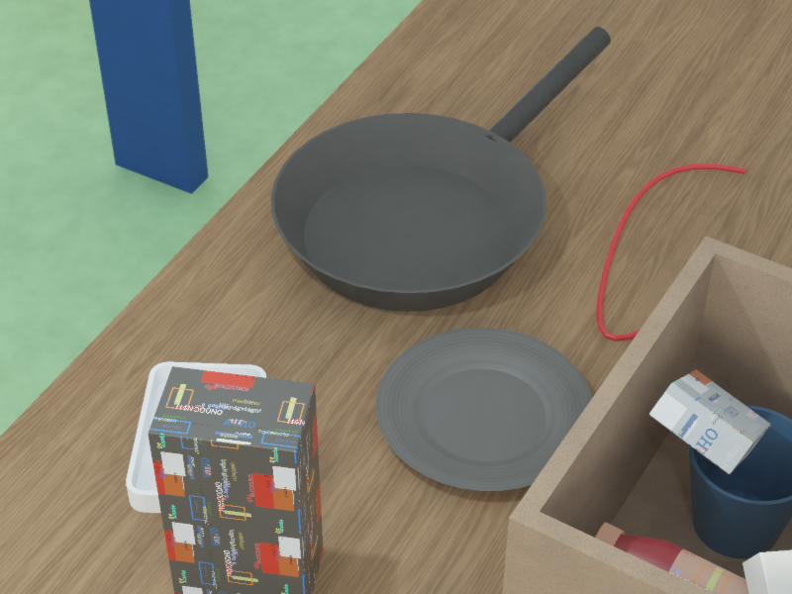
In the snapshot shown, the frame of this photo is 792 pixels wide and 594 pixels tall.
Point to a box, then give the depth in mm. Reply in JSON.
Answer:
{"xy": [710, 420], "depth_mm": 1016}

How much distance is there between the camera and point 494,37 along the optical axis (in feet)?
5.231

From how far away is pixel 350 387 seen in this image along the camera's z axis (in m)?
1.243

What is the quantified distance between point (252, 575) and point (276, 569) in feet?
0.067

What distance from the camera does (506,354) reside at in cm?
125.6

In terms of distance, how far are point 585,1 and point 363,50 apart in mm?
1504

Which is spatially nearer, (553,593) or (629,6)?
(553,593)

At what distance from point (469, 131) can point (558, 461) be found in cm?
51.7

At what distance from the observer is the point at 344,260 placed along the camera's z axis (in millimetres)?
1345

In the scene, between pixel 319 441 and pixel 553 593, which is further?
pixel 319 441

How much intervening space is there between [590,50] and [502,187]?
6.78 inches

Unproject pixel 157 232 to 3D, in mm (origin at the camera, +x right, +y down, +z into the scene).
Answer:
(-419, -114, 2717)

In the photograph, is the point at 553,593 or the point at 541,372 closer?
the point at 553,593

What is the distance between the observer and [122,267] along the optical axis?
8.698ft

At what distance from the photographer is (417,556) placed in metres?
1.124

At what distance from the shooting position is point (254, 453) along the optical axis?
3.176 feet

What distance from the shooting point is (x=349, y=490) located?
1.168 meters

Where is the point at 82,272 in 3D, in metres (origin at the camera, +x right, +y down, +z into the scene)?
(-0.537, -0.042, 2.642)
